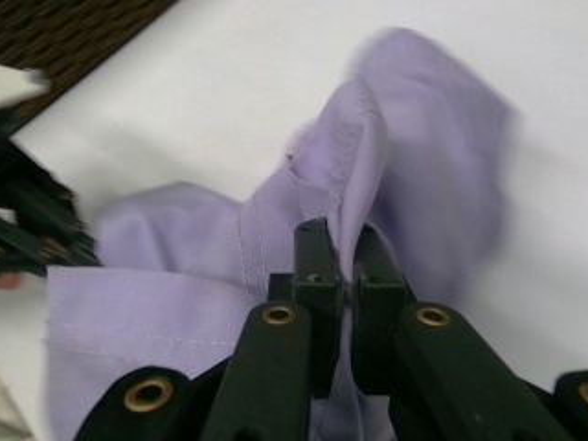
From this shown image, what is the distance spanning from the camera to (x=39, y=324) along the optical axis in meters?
0.256

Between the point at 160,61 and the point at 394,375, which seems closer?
the point at 394,375

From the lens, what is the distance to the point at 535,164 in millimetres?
227

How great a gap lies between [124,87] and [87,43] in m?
0.062

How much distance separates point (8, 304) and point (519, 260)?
0.320 m

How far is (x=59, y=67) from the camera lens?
37.2cm

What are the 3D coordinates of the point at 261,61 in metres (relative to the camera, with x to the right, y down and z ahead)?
(-0.027, -0.135, 0.338)

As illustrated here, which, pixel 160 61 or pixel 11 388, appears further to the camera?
pixel 160 61

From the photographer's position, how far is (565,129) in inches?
9.18

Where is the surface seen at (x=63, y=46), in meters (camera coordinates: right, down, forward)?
(-0.214, -0.161, 0.366)

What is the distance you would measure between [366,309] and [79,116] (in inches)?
14.69

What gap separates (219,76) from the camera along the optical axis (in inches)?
13.48

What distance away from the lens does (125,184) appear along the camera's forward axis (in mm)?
302

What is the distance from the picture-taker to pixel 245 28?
370 millimetres

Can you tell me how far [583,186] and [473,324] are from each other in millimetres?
99

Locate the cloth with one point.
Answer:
(416, 157)

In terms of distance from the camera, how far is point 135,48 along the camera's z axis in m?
0.400
